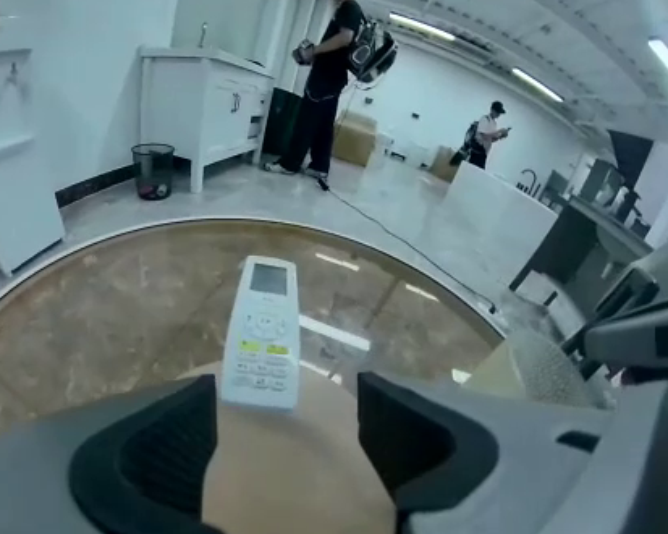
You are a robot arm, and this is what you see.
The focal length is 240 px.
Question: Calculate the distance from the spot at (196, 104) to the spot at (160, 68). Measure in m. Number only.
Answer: 0.32

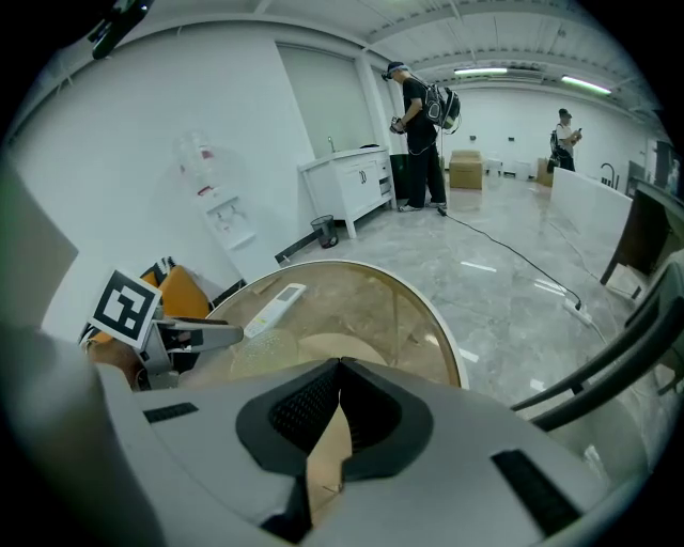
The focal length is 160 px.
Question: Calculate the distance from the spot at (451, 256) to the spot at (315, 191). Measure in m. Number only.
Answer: 1.38

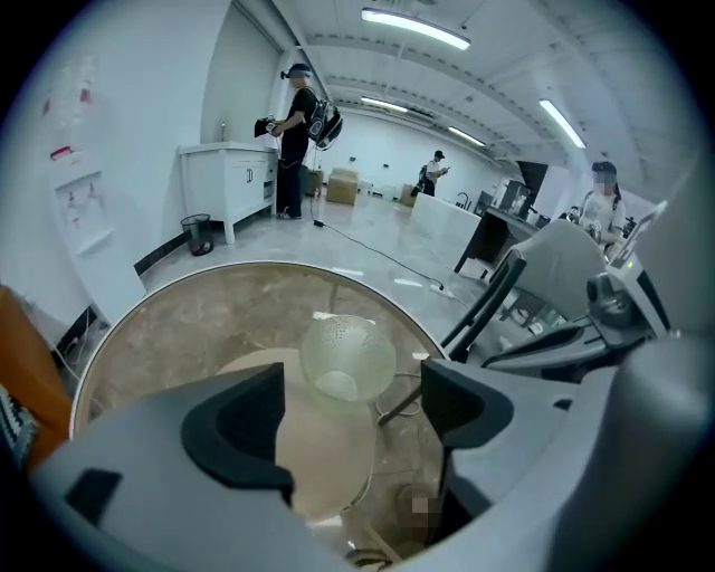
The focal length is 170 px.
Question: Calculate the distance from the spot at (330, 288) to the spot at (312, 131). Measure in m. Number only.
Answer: 1.77

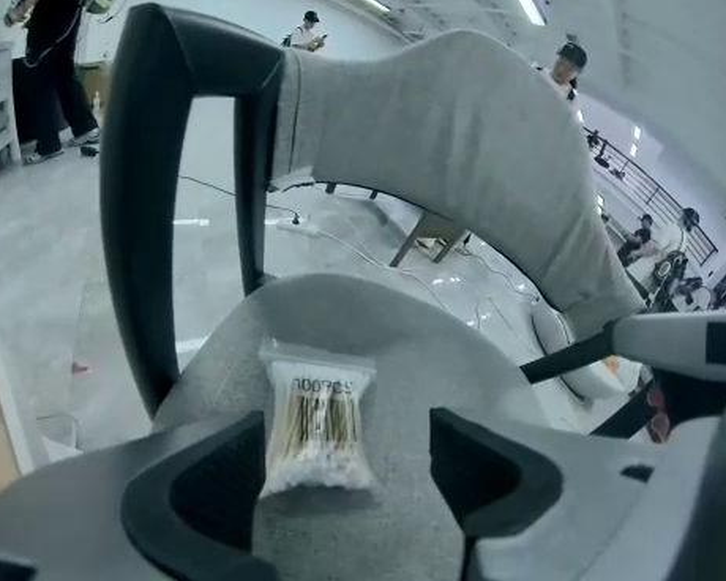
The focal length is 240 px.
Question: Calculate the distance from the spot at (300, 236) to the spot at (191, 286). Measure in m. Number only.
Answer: 0.55

